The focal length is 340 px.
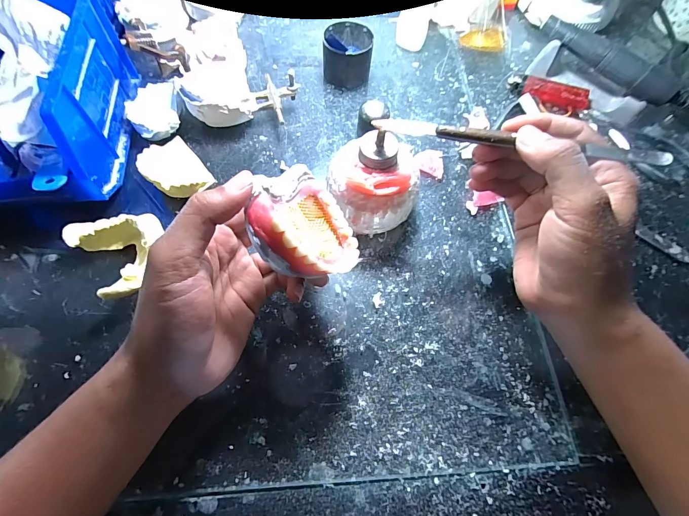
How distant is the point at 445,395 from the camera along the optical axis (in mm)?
237

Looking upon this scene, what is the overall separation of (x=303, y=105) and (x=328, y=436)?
0.31 meters

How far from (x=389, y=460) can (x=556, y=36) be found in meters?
0.43

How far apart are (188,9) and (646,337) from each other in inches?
20.48

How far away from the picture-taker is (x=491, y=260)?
0.937 feet

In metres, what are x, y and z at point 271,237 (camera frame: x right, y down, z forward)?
(-0.039, -0.011, 0.180)

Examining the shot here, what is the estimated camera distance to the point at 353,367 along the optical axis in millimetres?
242

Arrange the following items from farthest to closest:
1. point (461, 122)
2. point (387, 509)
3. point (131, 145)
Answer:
point (461, 122)
point (131, 145)
point (387, 509)

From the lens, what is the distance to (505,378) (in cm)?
24.5

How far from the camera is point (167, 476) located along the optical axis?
21.0cm

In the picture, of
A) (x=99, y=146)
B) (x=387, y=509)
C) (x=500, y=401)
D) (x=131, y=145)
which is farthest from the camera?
(x=131, y=145)

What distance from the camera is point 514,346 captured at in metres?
0.25

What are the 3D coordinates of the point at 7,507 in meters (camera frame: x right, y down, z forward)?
(-0.149, 0.111, 0.150)

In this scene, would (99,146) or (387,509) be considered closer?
(387,509)

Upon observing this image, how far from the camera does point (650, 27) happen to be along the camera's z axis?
1.500 ft

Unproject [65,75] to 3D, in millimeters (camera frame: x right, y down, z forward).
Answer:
(-197, -129, 238)

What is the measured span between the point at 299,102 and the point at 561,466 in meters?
0.38

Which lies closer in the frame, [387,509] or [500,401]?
[387,509]

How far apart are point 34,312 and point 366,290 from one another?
0.801 ft

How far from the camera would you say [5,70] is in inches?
10.66

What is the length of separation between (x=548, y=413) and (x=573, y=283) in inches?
4.38

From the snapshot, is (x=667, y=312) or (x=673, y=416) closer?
(x=673, y=416)

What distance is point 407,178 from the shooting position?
24.3cm
